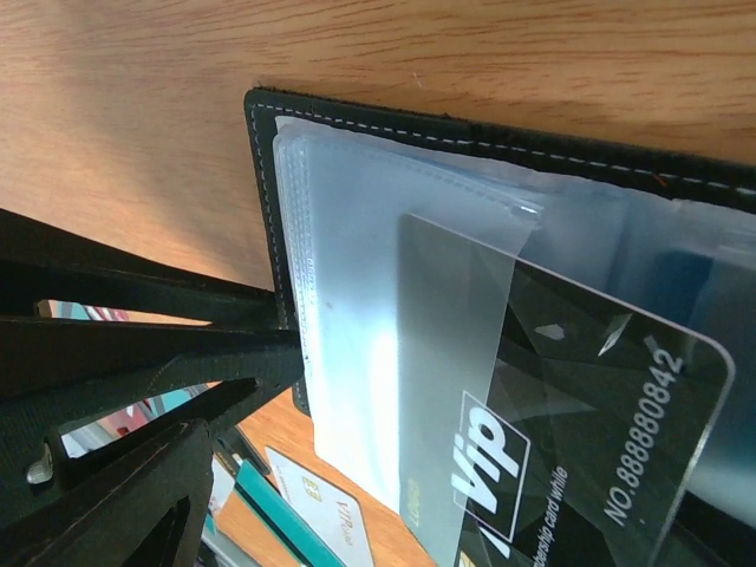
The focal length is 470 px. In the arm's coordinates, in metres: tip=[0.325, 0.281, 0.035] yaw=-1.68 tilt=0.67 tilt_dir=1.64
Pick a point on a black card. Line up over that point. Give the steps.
Black card: at (558, 406)
Where the gripper would land: (402, 418)
Error right in the image ~ 0.031 m
Error up in the image ~ 0.030 m
Image right, in the arm's axes = (cos(yaw), sin(yaw)) = (cos(-1.68), sin(-1.68)) = (-0.109, -0.994)
Image up, in the arm's axes = (-sin(yaw), cos(yaw)) = (0.994, -0.109)
Move = error right * image right + error up * image up = 0.031 * (-0.109, -0.994) + 0.030 * (0.994, -0.109) = (0.026, -0.034) m
New position = tip + move = (0.325, 0.281) + (0.026, -0.034) = (0.351, 0.247) m
Length of the move = sqrt(0.026**2 + (-0.034)**2) = 0.043 m
Already lined up (within 0.02 m)? 0.043 >= 0.02, so no
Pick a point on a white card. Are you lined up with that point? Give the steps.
White card: at (332, 513)
Where the gripper would land: (402, 418)
Error right in the image ~ -0.044 m
Error up in the image ~ -0.104 m
Image right, in the arm's axes = (cos(yaw), sin(yaw)) = (cos(-1.68), sin(-1.68)) = (-0.109, -0.994)
Image up, in the arm's axes = (-sin(yaw), cos(yaw)) = (0.994, -0.109)
Move = error right * image right + error up * image up = -0.044 * (-0.109, -0.994) + (-0.104) * (0.994, -0.109) = (-0.099, 0.055) m
New position = tip + move = (0.325, 0.281) + (-0.099, 0.055) = (0.226, 0.336) m
Length of the move = sqrt((-0.099)**2 + 0.055**2) = 0.113 m
Lined up (within 0.02 m)? 0.113 >= 0.02, so no
